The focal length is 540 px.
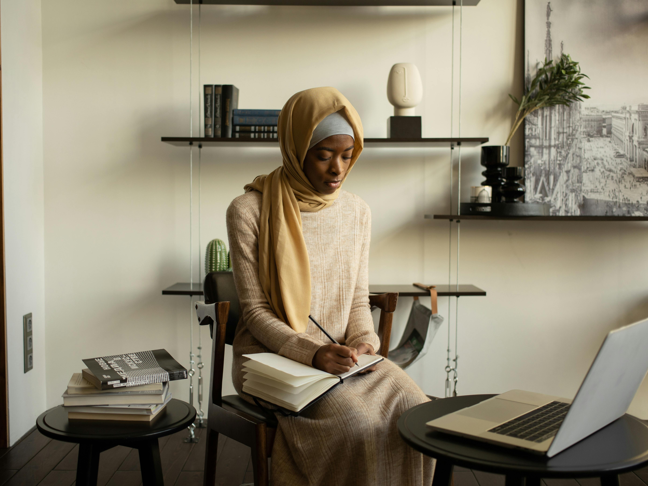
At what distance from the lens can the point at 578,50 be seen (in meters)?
2.55

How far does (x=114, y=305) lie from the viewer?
2.63 m

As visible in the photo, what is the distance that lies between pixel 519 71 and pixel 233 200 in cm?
163

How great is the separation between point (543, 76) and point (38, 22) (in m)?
2.38

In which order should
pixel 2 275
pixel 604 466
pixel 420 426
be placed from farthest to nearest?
pixel 2 275
pixel 420 426
pixel 604 466

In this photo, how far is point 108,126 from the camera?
2.58 m

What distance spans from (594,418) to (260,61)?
7.21 feet

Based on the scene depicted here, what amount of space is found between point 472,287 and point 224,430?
150 cm

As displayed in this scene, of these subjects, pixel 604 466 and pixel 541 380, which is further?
pixel 541 380

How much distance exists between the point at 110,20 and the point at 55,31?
261 mm

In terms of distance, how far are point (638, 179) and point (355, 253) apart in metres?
1.63

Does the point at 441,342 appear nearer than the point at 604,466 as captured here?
No

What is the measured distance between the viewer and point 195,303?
6.21 ft

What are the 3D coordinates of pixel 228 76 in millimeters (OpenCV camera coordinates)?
(-456, -797, 2585)

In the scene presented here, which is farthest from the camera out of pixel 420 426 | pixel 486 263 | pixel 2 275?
pixel 486 263

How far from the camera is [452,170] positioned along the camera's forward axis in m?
2.62

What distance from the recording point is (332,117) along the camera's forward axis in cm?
160

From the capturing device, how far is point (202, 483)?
2.01 m

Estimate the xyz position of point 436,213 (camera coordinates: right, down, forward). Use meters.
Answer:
(0.55, -0.14, 2.64)

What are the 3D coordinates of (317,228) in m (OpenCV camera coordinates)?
(-0.02, -0.05, 1.71)

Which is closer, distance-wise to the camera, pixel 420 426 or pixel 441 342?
pixel 420 426

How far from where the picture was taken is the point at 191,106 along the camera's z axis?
256 centimetres

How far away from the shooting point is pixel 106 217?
2.60m
